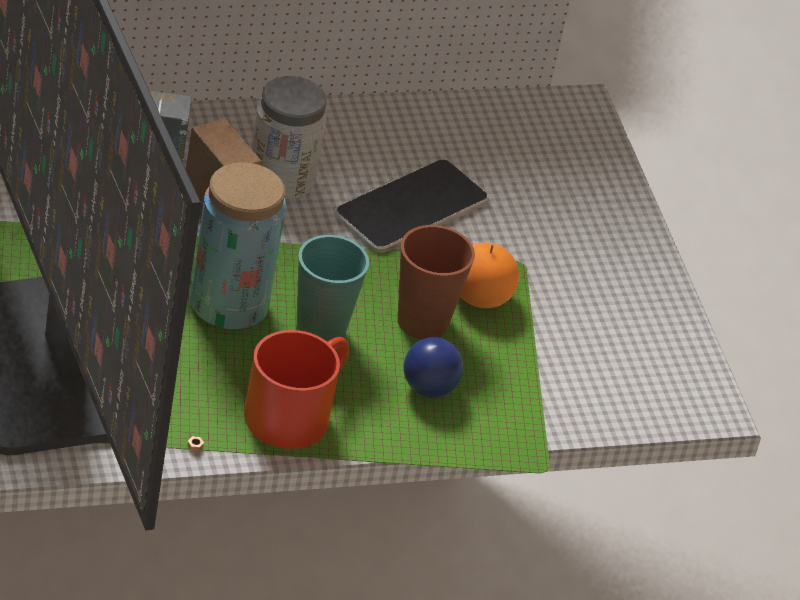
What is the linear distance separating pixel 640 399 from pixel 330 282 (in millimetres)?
329

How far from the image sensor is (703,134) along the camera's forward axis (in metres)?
4.776

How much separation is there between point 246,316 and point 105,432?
20.6 centimetres

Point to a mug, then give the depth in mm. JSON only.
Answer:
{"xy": [293, 387], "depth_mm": 3047}

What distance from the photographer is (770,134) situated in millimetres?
4799

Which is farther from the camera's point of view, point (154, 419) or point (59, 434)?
point (59, 434)

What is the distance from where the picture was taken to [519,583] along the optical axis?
407.5 centimetres

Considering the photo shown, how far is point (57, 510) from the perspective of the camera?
4.049 meters

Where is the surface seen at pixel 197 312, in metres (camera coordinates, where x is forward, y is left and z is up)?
(3.200, 0.194, -0.012)

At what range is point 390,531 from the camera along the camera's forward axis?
13.474 ft

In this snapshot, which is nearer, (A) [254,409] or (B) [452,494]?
(A) [254,409]

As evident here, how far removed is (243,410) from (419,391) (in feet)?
0.551

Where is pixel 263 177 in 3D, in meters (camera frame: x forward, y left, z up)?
(3.135, 0.128, 0.115)

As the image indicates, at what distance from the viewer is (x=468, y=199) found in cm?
338.3

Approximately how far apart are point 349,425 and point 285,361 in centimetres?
8.5

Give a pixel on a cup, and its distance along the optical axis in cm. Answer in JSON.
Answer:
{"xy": [329, 284], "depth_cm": 313.0}

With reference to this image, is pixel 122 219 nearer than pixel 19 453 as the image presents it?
Yes

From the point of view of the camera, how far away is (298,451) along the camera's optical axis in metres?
3.095

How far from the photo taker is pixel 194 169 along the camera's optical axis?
329.3 cm
